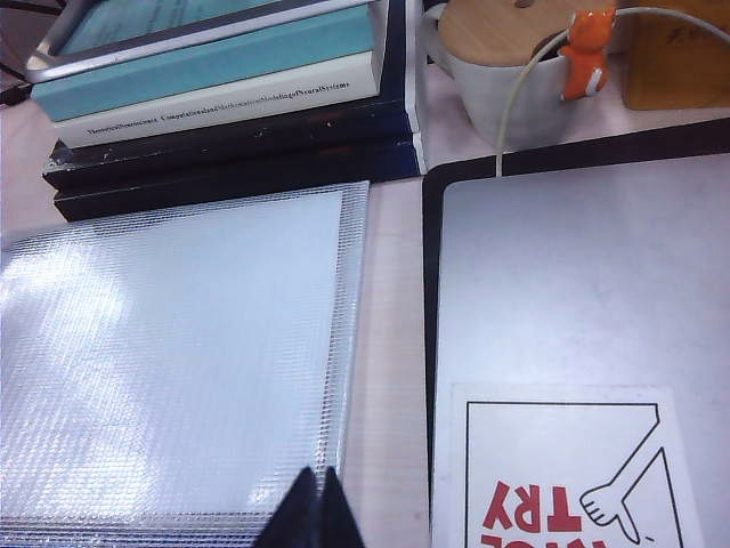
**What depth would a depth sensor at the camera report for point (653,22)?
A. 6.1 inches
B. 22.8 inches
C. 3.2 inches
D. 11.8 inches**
D.

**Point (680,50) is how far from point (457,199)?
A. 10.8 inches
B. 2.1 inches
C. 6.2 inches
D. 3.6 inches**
C.

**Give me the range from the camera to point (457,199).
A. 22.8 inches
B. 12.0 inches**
B.

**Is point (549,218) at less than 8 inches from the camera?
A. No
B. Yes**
A.

